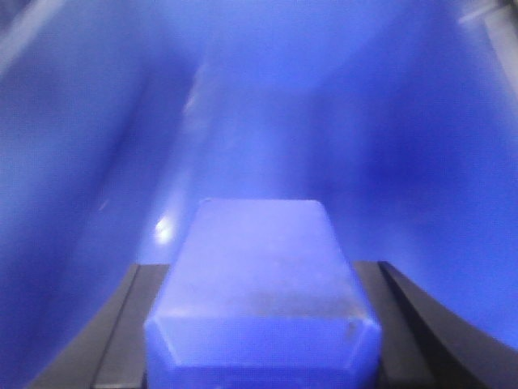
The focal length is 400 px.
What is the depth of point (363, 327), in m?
0.068
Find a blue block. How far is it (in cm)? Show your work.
Pixel: (261, 305)
Edges: (159, 294), (363, 294)
Span in pixels = 363 - 159 = 204 px
Real span ≈ 3.8 cm
Distance from the camera = focal length * real span / span in pixels = 400 * 3.8 / 204 = 7.5 cm
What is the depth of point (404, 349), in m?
0.078
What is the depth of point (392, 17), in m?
0.431
